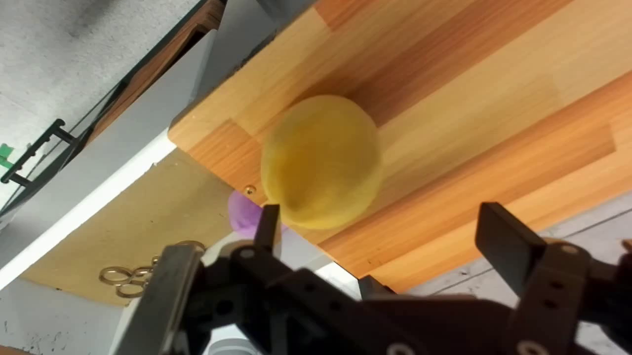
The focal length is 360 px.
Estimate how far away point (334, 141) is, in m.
0.166
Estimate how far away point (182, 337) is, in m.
0.084
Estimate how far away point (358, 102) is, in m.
0.196
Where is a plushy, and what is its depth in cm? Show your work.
Location: (321, 162)
Endpoints: (318, 95), (324, 230)
Span in the image = √((324 - 318)² + (230 - 95)²) = 135 px
Actual span ≈ 6.6 cm
Distance = focal length · actual span / span in the image = 360 · 6.6 / 135 = 17.6 cm
